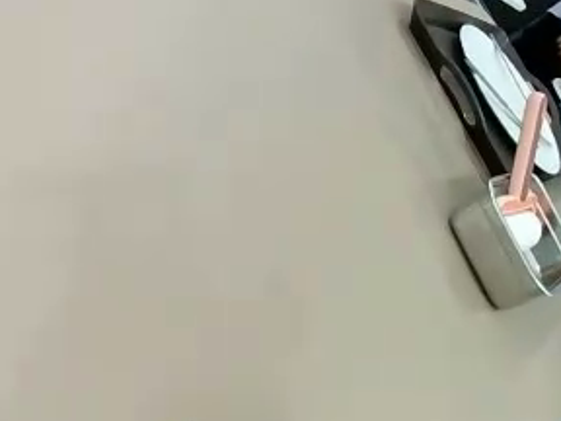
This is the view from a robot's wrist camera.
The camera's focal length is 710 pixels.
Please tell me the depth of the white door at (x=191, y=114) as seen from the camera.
There isn't a white door in this view.

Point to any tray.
(x=443, y=59)

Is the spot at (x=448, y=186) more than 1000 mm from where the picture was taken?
no

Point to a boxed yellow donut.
I don't see a boxed yellow donut.

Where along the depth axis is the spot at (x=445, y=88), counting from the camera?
848 mm

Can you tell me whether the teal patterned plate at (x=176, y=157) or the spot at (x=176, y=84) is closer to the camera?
I can't spot any teal patterned plate.

